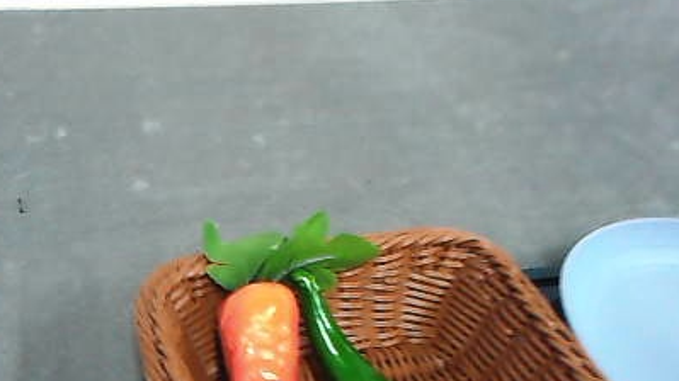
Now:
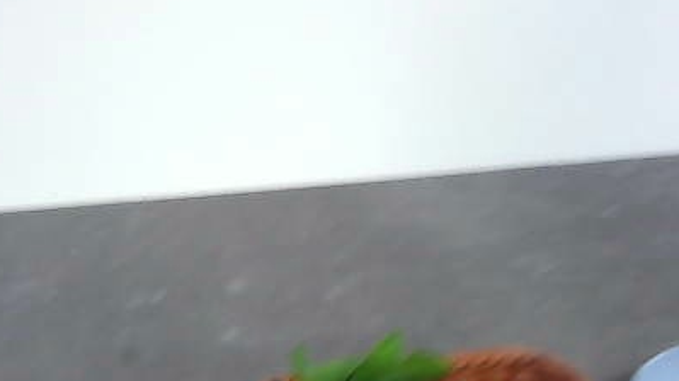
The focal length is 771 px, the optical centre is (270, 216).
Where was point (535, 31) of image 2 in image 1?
out of view
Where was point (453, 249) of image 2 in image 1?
[393, 92]
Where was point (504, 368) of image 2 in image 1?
[433, 249]
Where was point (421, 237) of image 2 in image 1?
[359, 75]
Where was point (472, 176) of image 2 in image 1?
[421, 3]
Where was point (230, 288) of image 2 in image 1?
[143, 126]
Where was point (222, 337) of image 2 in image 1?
[130, 186]
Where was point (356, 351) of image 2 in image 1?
[277, 209]
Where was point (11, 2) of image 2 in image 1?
out of view
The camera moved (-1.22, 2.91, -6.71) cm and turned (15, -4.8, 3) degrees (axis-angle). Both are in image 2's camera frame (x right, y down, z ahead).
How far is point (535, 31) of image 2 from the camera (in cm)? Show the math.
Same point in image 1: out of view, so can't triangulate
Depth: about 84.3 cm
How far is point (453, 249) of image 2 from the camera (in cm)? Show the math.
Same point in image 1: (393, 92)
Lens distortion: small
With the camera's turn undone = (393, 92) rotated by (-15, 4.8, -3) degrees = (458, 287)
Disparity in y = 287 - 249 = 38 px
Pixels from centre = 287 - 216 = 71 px
Depth = (focal length * move down - pixels from centre * move ahead) / disparity = (771 * 2.91 - 71 * (-6.71)) / 38 = (2243.61 - (-476.41)) / 38 = 2720.02 / 38 = 71.6 cm
